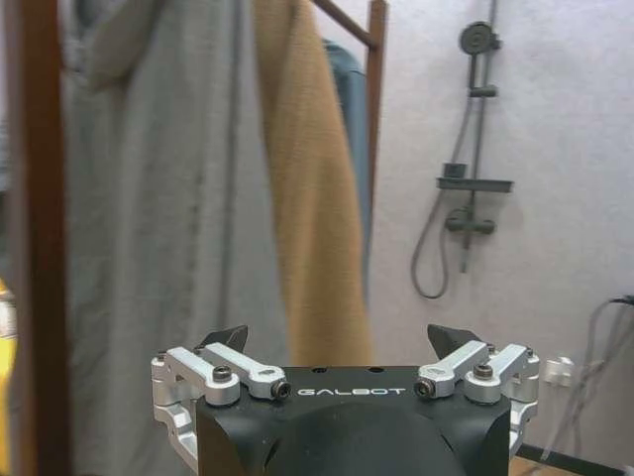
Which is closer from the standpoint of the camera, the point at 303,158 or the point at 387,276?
the point at 303,158

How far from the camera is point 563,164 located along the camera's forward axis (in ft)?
4.44

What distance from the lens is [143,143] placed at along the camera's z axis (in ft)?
1.33

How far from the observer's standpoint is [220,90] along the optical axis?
329mm

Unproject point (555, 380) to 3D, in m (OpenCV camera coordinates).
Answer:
(0.967, 0.572, 1.401)

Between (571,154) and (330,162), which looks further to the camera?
(571,154)

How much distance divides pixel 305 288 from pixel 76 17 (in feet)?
1.43

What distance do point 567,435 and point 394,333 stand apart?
0.76m

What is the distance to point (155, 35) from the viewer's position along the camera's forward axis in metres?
0.39

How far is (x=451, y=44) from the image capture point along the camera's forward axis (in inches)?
58.10

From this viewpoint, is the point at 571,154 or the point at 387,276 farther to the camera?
the point at 387,276

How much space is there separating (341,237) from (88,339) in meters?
0.35

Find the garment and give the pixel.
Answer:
(347, 109)

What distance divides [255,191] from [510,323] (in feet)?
4.87

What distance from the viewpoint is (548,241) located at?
1.39 meters

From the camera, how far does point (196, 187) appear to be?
0.38 m

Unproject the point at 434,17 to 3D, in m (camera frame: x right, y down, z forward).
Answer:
(0.522, -0.916, 1.492)

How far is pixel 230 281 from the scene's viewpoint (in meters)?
0.33
